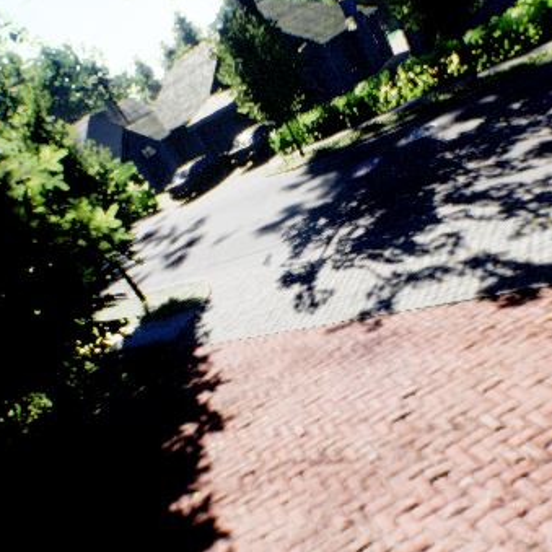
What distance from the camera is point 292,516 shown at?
5320 mm

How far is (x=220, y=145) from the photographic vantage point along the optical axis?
41195mm

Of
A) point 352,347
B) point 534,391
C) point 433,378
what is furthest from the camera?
point 352,347

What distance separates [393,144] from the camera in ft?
58.9

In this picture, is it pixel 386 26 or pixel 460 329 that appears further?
pixel 386 26

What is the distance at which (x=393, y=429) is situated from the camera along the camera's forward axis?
5.83 meters

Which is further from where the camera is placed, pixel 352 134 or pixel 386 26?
pixel 386 26

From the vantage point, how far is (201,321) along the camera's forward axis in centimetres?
1287

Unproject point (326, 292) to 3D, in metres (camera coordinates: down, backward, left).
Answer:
(0.34, -10.48, -1.06)

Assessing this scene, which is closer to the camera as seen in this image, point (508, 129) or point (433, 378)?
point (433, 378)

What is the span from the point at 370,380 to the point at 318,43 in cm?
3004

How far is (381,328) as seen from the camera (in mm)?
8303

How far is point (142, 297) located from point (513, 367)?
513 inches

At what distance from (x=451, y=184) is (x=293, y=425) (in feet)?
24.9

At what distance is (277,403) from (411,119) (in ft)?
48.4

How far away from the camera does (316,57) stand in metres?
33.6

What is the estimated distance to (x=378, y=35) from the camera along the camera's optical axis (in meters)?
39.7

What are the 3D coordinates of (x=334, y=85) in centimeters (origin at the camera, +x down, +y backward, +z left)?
(-1233, -3411, -395)

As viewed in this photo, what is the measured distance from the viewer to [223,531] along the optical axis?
18.5ft

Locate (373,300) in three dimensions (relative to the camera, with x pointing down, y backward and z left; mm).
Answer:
(448, -9256, -1789)

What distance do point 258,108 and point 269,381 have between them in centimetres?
1720

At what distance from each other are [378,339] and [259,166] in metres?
21.5

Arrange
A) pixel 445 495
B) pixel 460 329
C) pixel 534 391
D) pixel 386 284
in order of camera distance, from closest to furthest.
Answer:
pixel 445 495 → pixel 534 391 → pixel 460 329 → pixel 386 284
